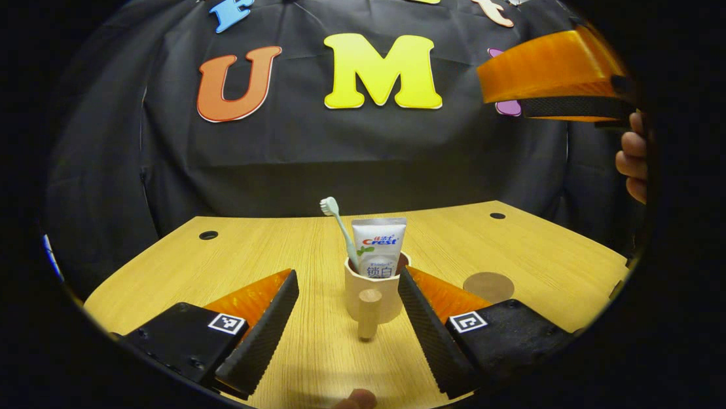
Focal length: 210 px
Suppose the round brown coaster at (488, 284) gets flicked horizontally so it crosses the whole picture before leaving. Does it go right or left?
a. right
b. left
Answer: b
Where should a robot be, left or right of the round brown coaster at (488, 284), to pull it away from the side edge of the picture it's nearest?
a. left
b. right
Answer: a
